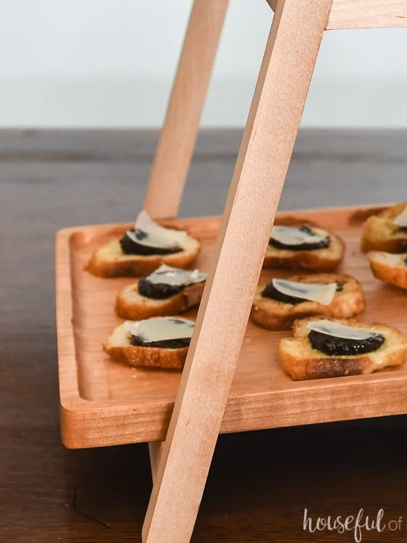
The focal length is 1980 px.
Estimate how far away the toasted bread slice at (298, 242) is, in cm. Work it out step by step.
Opposite edges: (268, 242), (344, 249)
Real span: about 4.1 cm
Apparent span = sqrt((344 - 268)^2 + (249 - 242)^2) = 76 px
Distance = focal length * real span / apparent span = 1980 * 4.1 / 76 = 106.8 cm
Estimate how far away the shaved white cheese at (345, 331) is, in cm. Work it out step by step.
Opposite edges: (308, 323), (382, 337)
Real span: about 3.5 cm
Apparent span = sqrt((382 - 308)^2 + (337 - 323)^2) = 75 px
Distance = focal length * real span / apparent span = 1980 * 3.5 / 75 = 92.4 cm
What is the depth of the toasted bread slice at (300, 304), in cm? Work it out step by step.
Opposite edges: (251, 306), (364, 295)
Real span: about 5.6 cm
Apparent span = sqrt((364 - 251)^2 + (306 - 295)^2) = 114 px
Distance = focal length * real span / apparent span = 1980 * 5.6 / 114 = 97.3 cm
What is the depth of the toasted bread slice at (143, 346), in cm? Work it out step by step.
Opposite edges: (107, 339), (189, 345)
Real span: about 3.9 cm
Apparent span = sqrt((189 - 107)^2 + (345 - 339)^2) = 82 px
Distance = focal length * real span / apparent span = 1980 * 3.9 / 82 = 94.2 cm
